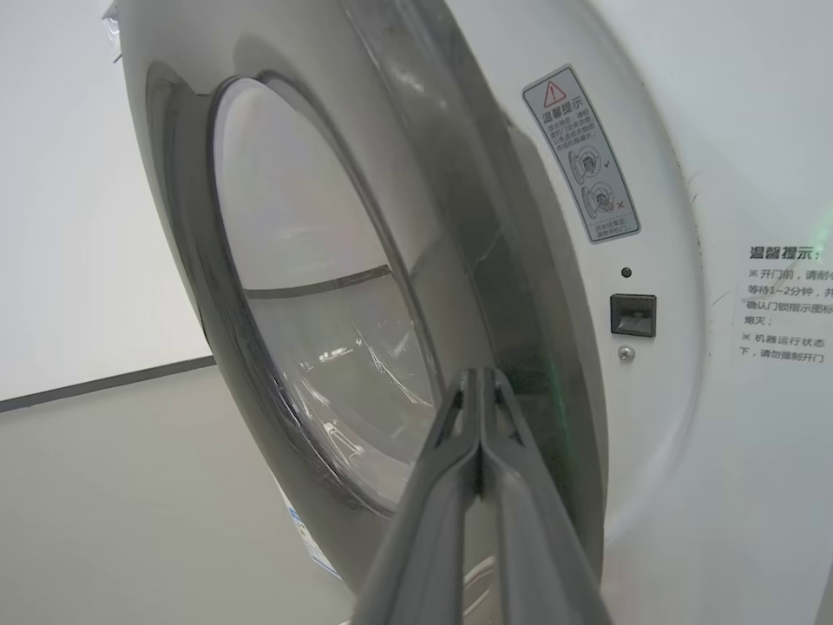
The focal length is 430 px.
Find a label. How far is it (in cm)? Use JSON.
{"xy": [556, 98], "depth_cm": 19.7}
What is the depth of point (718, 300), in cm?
17.5
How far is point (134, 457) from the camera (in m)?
1.017
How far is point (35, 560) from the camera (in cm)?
74.0
